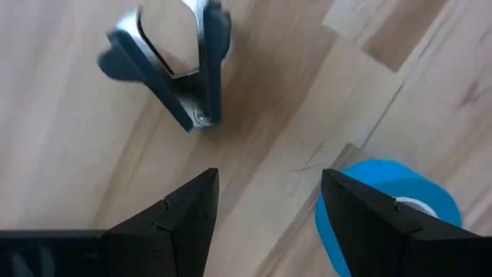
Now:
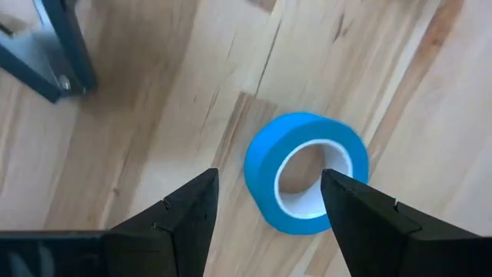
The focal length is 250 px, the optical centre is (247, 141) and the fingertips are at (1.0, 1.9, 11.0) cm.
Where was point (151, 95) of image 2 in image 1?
[264, 133]
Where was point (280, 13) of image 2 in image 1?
[405, 75]
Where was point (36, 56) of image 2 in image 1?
[185, 93]
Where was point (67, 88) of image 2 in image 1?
[200, 119]
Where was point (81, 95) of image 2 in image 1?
[208, 126]
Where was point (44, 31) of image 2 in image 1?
[195, 72]
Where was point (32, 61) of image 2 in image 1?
[181, 97]
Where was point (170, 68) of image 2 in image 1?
[285, 112]
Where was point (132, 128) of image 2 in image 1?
[241, 159]
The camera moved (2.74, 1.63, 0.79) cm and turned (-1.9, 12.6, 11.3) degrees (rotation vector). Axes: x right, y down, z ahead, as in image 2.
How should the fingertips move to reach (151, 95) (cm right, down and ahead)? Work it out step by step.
Match in image 1: (264, 133)
Lens distortion: small
With the camera's turn undone = (264, 133) rotated by (1.9, -12.6, -11.3) degrees = (206, 127)
Shift in x = 206 - 151 = 55 px
Pixels from centre = 206 - 247 = -41 px
Depth = (focal length * move right - pixels from centre * move ahead) / shift = (250 * 2.74 - (-41) * 0.79) / 55 = (685 - (-32.39)) / 55 = 717.39 / 55 = 13.0 cm
Right of the camera = (x - centre x) * depth / focal length = (151 - 247) * 13.0 / 250 = -5.0 cm
Down from the camera = (y - centre y) * depth / focal length = (95 - 141) * 13.0 / 250 = -2.4 cm
Offset = (right, down, depth) - fingertips = (-5.0, -2.4, 13.0) - (1.0, 1.9, 11.0) = (-6.0, -4.3, 2.0) cm
Between the fingers? no
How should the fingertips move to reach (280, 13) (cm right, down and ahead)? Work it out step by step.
Match in image 1: (405, 75)
Lens distortion: small
With the camera's turn undone = (405, 75) rotated by (1.9, -12.6, -11.3) degrees = (323, 51)
Shift in x = 323 - 280 = 43 px
Pixels from centre = 323 - 247 = 76 px
Depth = (focal length * move right - pixels from centre * move ahead) / shift = (250 * 2.74 - 76 * 0.79) / 43 = (685 - 60.04) / 43 = 624.96 / 43 = 14.5 cm
Right of the camera = (x - centre x) * depth / focal length = (280 - 247) * 14.5 / 250 = 1.9 cm
Down from the camera = (y - centre y) * depth / focal length = (13 - 141) * 14.5 / 250 = -7.4 cm
Offset = (right, down, depth) - fingertips = (1.9, -7.4, 14.5) - (1.0, 1.9, 11.0) = (0.9, -9.3, 3.5) cm
Between the fingers? no
